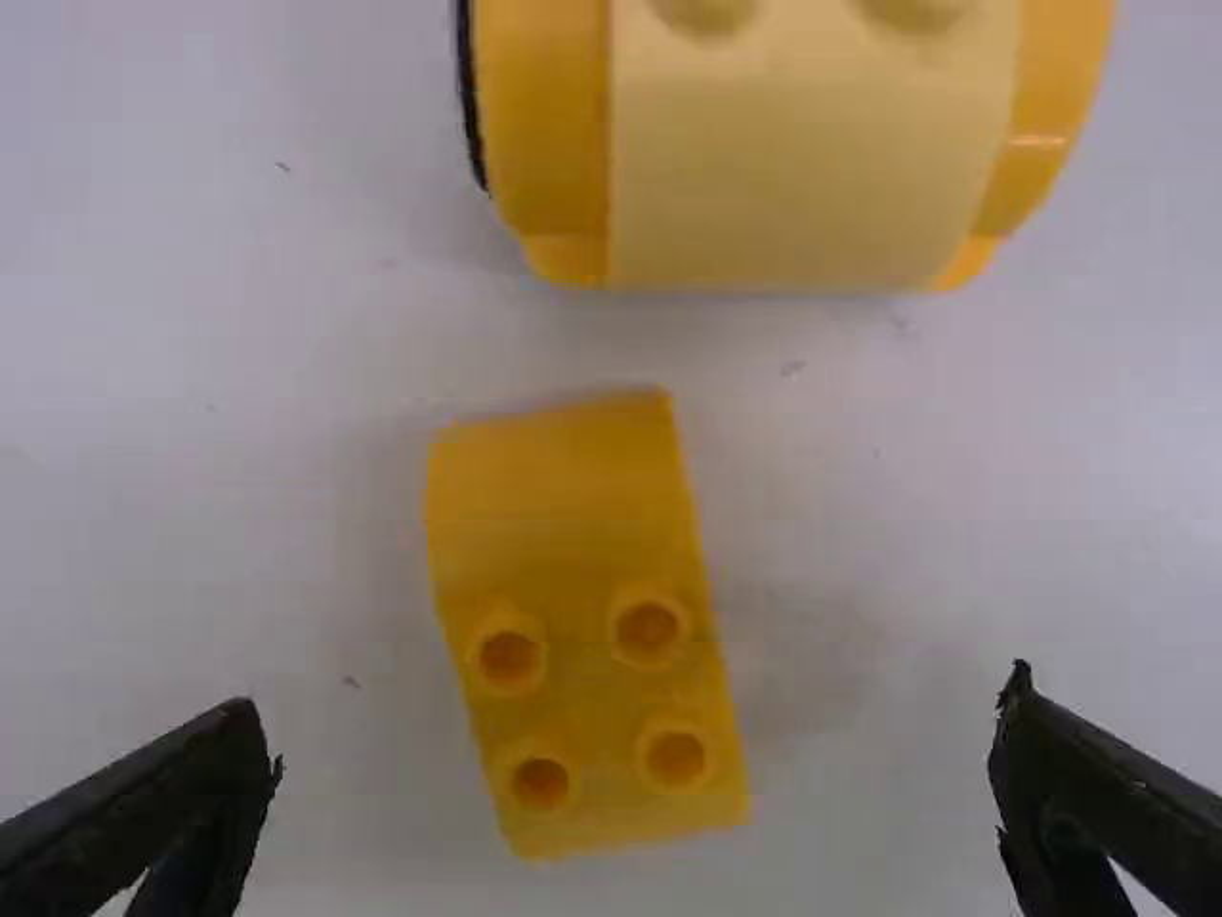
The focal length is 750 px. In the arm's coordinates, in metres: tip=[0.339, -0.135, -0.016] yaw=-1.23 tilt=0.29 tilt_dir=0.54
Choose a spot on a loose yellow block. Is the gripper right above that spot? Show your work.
Loose yellow block: pixel (583, 619)
Going straight down, the gripper lands at: (631, 736)
Offset right in the picture ≈ -0.005 m
Offset up in the picture ≈ 0.019 m
Picture right, in the arm's axes = (cos(yaw), sin(yaw)) = (cos(-1.23), sin(-1.23)) = (0.334, -0.942)
Picture up, in the arm's axes = (-sin(yaw), cos(yaw)) = (0.942, 0.334)
Move = offset right × picture right + offset up × picture up = -0.005 × (0.334, -0.942) + 0.019 × (0.942, 0.334) = (0.016, 0.011) m
Target = tip + move = (0.339, -0.135) + (0.016, 0.011) = (0.355, -0.124) m
Length of the move = √(0.016² + 0.011²) = 0.019 m
Lined up (within 0.02 m)? 0.019 < 0.02, so yes
